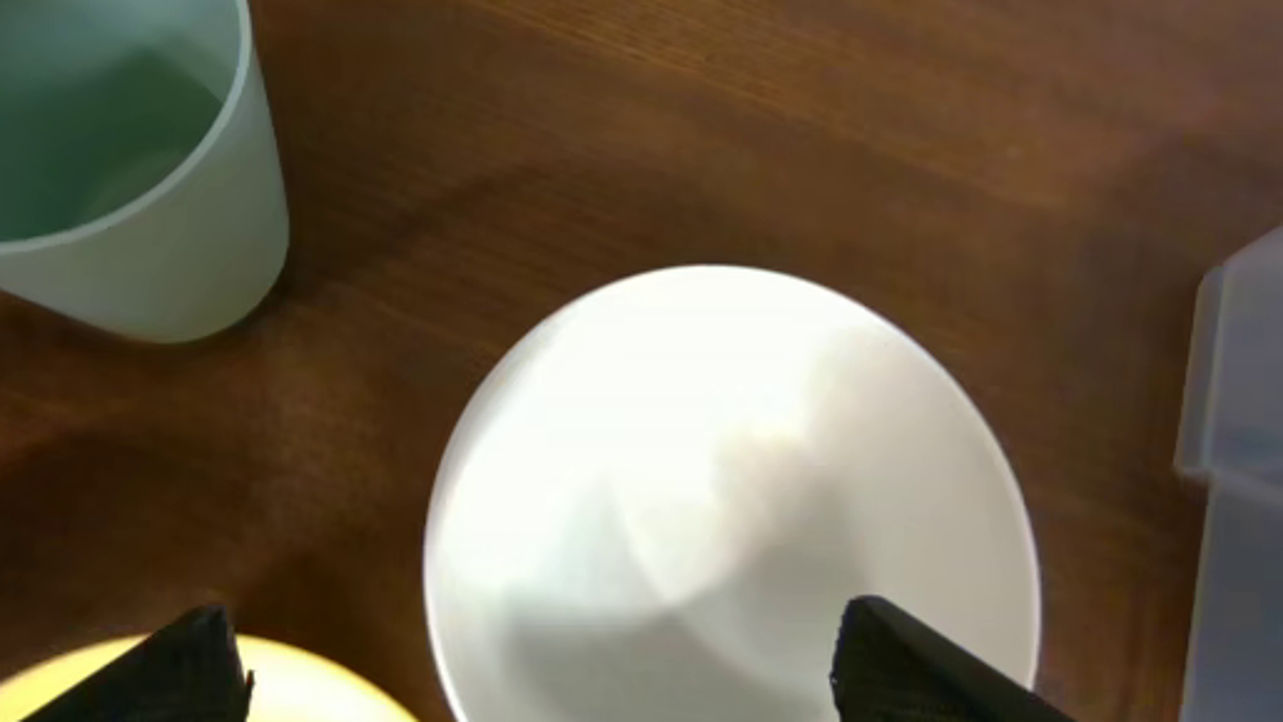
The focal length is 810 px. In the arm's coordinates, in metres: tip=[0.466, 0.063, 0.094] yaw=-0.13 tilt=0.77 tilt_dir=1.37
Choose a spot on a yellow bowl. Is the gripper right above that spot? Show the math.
Yellow bowl: pixel (310, 693)
Where the gripper would land: (516, 630)
Error right in the picture ≈ -0.038 m
Error up in the picture ≈ -0.011 m
Picture right, in the arm's axes = (cos(yaw), sin(yaw)) = (cos(-0.13), sin(-0.13)) = (0.992, -0.130)
Picture up, in the arm's axes = (-sin(yaw), cos(yaw)) = (0.130, 0.992)
Move = error right * picture right + error up * picture up = -0.038 * (0.992, -0.130) + (-0.011) * (0.130, 0.992) = (-0.039, -0.006) m
Target = tip + move = (0.466, 0.063) + (-0.039, -0.006) = (0.427, 0.057) m
Length of the move = sqrt((-0.039)^2 + (-0.006)^2) = 0.039 m
Lined up (within 0.02 m)? 0.039 >= 0.02, so no
